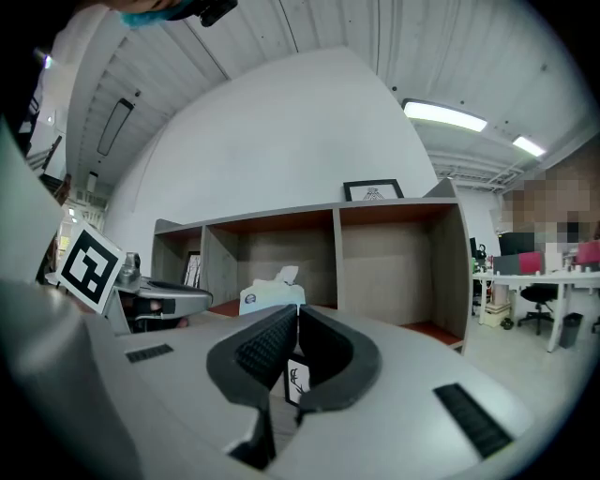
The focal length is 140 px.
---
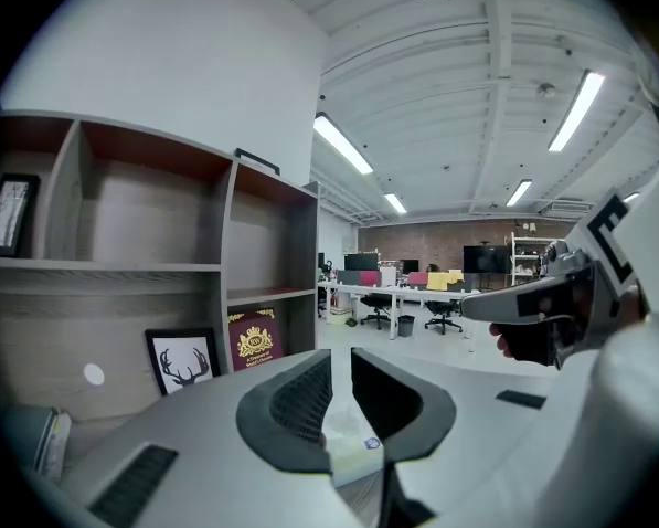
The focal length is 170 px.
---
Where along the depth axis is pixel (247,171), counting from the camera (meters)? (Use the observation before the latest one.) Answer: 0.467
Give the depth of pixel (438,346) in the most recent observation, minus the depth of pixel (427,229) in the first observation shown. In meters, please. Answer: 1.621
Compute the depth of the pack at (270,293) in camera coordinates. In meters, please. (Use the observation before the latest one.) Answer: 0.258
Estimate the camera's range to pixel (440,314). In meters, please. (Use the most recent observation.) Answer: 3.068
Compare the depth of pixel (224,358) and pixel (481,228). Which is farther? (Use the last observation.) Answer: pixel (481,228)
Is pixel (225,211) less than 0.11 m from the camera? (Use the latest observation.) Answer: No.
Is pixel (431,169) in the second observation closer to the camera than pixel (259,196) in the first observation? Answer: No.
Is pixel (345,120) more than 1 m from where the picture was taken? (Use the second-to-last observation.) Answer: No.
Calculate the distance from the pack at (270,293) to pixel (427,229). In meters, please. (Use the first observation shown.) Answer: 0.408
